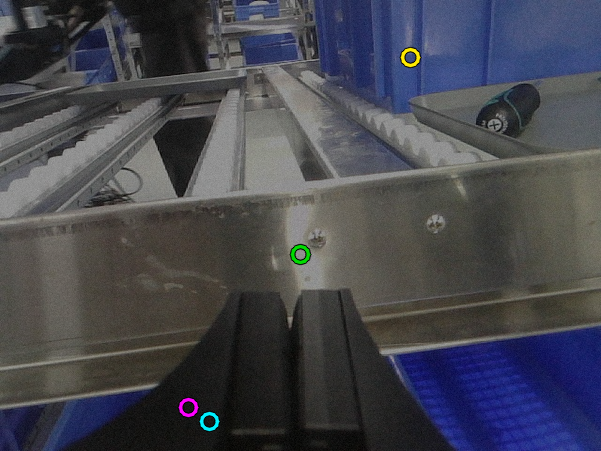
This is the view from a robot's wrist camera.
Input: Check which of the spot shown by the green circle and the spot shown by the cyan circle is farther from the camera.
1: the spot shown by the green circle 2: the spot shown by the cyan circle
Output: 1
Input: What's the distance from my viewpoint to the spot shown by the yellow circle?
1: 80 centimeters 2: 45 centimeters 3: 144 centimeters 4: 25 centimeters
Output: 2
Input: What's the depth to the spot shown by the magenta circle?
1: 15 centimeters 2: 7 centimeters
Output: 2
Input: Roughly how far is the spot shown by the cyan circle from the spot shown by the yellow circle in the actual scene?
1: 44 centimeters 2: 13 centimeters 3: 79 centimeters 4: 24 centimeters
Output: 1
